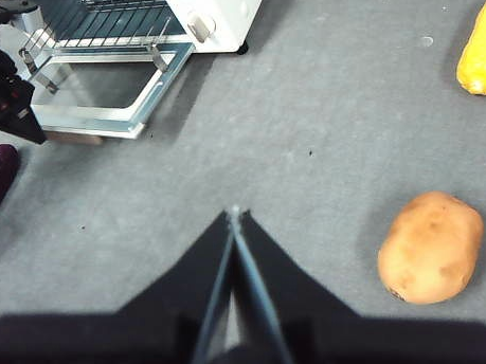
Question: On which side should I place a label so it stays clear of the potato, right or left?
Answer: left

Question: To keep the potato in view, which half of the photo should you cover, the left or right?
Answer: left

